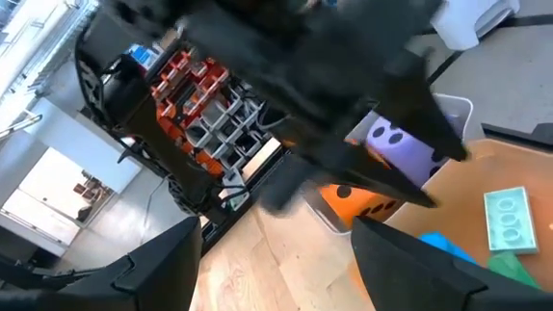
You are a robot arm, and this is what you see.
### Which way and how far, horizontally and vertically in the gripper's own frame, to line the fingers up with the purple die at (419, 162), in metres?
0.179 m to the right; 0.050 m down

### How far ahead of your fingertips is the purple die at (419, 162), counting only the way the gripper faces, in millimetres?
roughly 227 mm

